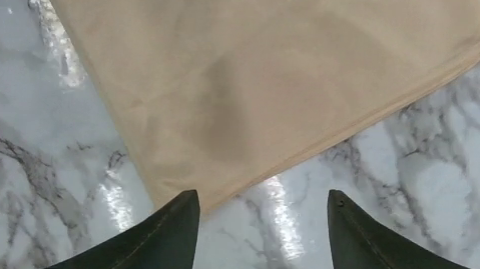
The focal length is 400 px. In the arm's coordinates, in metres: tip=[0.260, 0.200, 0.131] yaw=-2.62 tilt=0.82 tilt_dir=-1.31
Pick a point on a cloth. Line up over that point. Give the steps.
Cloth: pixel (246, 36)
Going straight down, the gripper lands at: (223, 164)
Error right in the picture ~ 0.015 m
Error up in the picture ~ 0.081 m
Picture right, in the arm's axes = (cos(yaw), sin(yaw)) = (cos(-2.62), sin(-2.62)) = (-0.867, -0.498)
Picture up, in the arm's axes = (-sin(yaw), cos(yaw)) = (0.498, -0.867)
Move = error right * picture right + error up * picture up = 0.015 * (-0.867, -0.498) + 0.081 * (0.498, -0.867) = (0.027, -0.078) m
Target = tip + move = (0.260, 0.200) + (0.027, -0.078) = (0.287, 0.122) m
Distance to move = sqrt(0.027**2 + (-0.078)**2) = 0.083 m
Lined up before moving (within 0.02 m)? 0.083 >= 0.02, so no
